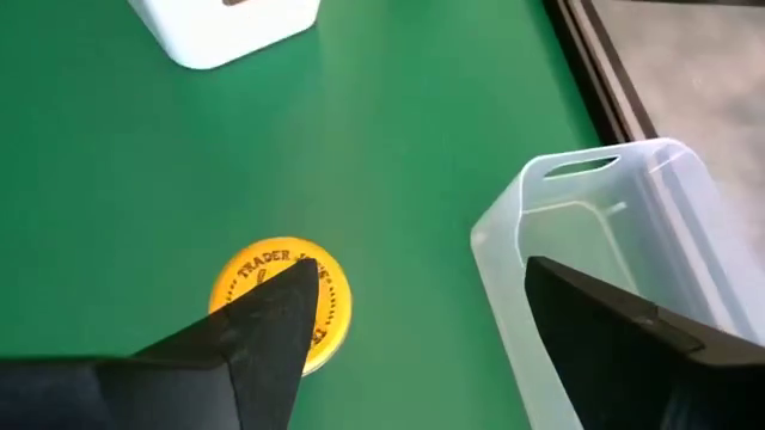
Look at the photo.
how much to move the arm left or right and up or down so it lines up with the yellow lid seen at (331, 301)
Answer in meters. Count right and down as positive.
[-0.029, 0.023]

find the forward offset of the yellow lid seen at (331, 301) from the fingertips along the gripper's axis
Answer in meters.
0.022

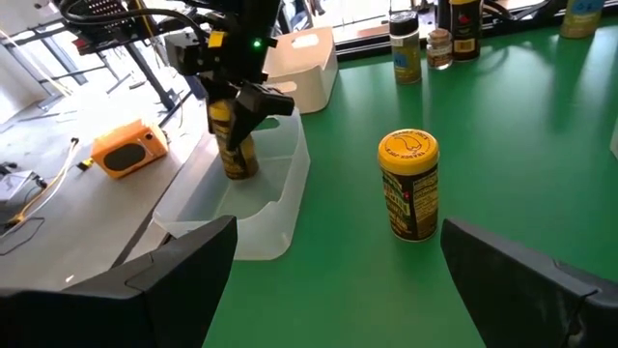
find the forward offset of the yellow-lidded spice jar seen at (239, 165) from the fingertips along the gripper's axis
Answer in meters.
0.320

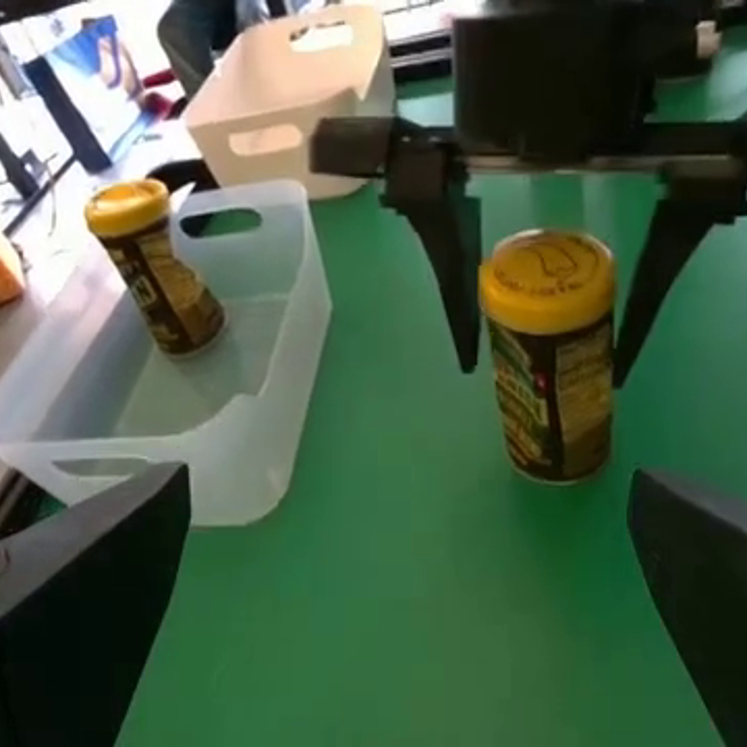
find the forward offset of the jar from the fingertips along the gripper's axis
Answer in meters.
0.138

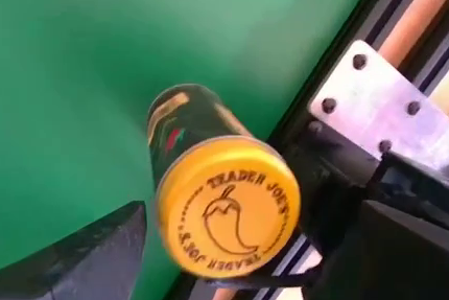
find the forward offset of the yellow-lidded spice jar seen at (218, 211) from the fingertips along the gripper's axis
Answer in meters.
0.011

